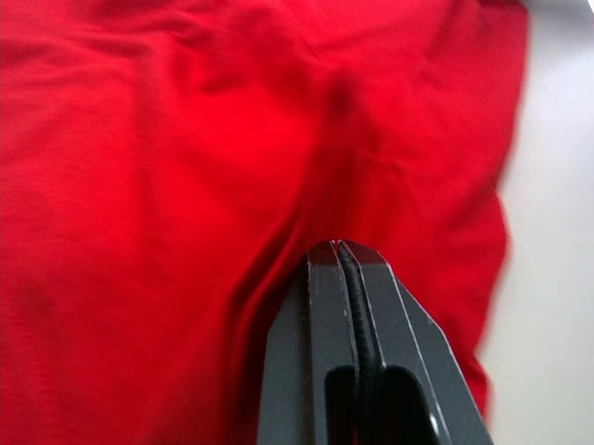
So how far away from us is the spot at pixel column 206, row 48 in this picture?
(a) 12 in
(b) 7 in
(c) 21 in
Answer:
b
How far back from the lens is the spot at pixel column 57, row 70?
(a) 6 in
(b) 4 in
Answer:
a
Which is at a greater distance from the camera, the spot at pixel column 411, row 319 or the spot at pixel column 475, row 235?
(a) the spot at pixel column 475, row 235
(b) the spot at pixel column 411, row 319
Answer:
a
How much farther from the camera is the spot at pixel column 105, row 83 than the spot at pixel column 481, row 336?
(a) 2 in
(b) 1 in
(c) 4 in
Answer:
a
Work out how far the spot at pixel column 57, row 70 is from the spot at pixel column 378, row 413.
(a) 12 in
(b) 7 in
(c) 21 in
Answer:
b
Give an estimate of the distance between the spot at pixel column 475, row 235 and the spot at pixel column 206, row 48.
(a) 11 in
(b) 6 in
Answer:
b
